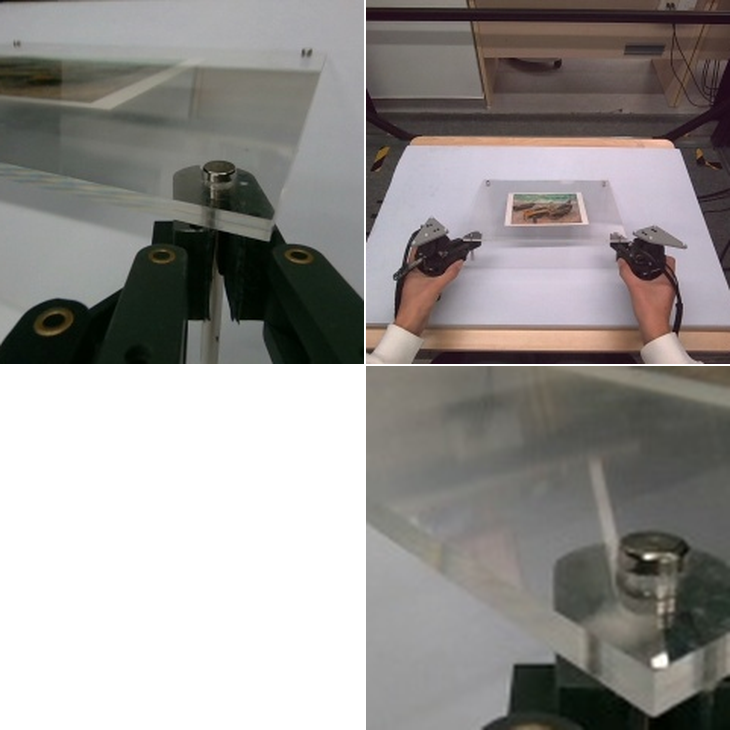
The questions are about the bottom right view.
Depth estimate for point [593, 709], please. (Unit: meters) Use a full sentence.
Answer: From the viewpoint of this photo, point [593, 709] is 0.082 meters away.
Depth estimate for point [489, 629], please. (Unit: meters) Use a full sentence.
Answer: From the viewpoint of this photo, point [489, 629] is 0.181 meters away.
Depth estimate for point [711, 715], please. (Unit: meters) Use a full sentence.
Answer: From the viewpoint of this photo, point [711, 715] is 0.077 meters away.
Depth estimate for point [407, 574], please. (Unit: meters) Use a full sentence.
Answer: From the viewpoint of this photo, point [407, 574] is 0.190 meters away.
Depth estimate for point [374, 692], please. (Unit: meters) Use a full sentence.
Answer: From the viewpoint of this photo, point [374, 692] is 0.161 meters away.
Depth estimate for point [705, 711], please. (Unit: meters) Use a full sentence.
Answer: From the viewpoint of this photo, point [705, 711] is 0.077 meters away.
